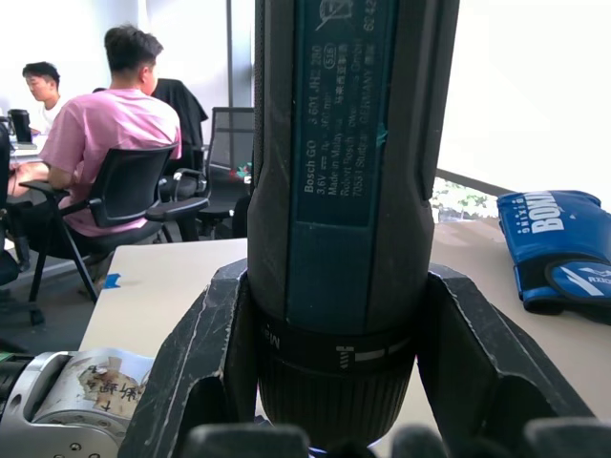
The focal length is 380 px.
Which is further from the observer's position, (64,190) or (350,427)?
(64,190)

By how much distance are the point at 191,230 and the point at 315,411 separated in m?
1.212

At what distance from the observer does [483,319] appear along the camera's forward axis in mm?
65

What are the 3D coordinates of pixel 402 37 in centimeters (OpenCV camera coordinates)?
(1.4, -2.9, 5.7)

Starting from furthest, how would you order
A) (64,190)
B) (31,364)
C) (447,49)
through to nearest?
(64,190) → (31,364) → (447,49)

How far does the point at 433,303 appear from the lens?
7.5cm

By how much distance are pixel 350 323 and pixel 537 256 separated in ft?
1.775

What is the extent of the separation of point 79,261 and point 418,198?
166.2 cm

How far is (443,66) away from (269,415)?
0.081m

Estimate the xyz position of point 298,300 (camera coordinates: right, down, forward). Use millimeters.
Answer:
(-2, 14, 70)

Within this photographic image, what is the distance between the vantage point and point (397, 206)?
64 mm

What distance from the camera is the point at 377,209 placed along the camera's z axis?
63mm

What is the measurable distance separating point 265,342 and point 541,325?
46.5 centimetres

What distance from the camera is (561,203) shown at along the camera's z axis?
570 millimetres

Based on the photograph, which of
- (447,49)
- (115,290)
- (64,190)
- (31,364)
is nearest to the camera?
(447,49)

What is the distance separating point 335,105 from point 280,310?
3.8 centimetres

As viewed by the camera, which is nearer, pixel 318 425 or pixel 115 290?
pixel 318 425

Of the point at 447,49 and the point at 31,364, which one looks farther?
the point at 31,364

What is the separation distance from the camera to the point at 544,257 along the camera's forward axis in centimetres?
50.7

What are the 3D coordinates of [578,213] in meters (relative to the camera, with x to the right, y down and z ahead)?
(0.395, -0.019, 0.550)

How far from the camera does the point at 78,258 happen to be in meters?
1.449

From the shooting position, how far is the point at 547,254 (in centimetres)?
51.0

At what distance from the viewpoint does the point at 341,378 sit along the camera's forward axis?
7.4cm
